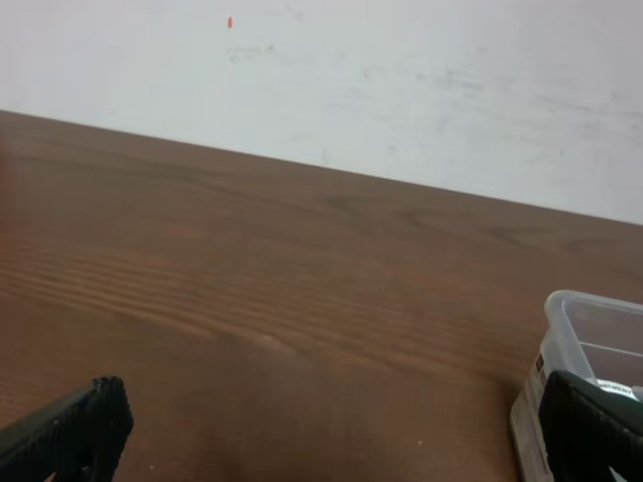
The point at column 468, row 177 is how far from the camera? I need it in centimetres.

approx. 59.6 centimetres

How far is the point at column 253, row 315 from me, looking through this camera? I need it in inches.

approx. 13.7 inches

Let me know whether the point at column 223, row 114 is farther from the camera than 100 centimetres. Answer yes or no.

no

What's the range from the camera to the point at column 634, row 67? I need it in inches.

approx. 19.7 inches

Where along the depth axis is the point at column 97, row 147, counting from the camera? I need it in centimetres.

approx. 57.7 centimetres

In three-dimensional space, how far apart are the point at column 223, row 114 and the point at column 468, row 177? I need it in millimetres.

approx. 348 millimetres

